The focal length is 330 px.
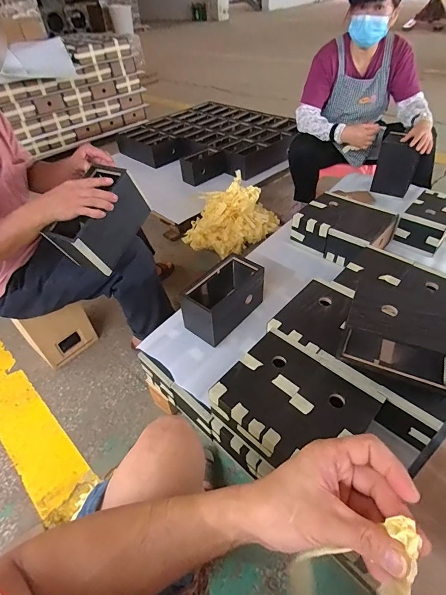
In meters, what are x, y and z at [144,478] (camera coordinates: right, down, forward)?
(-0.096, 0.220, 0.400)

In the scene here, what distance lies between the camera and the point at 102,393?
1.122 metres

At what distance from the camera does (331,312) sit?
79.9 cm

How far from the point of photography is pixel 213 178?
195.1cm

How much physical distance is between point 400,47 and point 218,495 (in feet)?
6.143

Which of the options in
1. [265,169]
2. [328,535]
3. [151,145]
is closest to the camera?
[328,535]

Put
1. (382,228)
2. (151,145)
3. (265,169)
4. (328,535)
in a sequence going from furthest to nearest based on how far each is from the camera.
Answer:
(151,145), (265,169), (382,228), (328,535)

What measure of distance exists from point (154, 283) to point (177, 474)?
2.189ft

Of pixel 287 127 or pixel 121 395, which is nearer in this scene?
pixel 121 395

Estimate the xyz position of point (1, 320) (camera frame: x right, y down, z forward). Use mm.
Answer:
(-919, 96, 1369)

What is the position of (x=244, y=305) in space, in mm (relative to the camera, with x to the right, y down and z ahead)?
(60, 23, 911)

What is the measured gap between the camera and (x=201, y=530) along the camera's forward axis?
297 mm

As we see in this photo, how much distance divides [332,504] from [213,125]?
8.403 ft

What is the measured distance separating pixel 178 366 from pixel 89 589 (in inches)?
22.04

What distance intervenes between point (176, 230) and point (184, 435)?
1433 millimetres

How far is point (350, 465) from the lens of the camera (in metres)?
0.288

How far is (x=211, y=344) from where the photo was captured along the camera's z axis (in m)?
0.879

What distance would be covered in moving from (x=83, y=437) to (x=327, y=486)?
935 millimetres

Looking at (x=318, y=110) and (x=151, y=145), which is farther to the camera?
(x=151, y=145)

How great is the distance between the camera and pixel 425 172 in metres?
1.515

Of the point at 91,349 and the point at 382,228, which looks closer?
the point at 382,228

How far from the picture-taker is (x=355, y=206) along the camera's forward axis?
3.898ft

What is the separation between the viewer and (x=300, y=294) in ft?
2.784
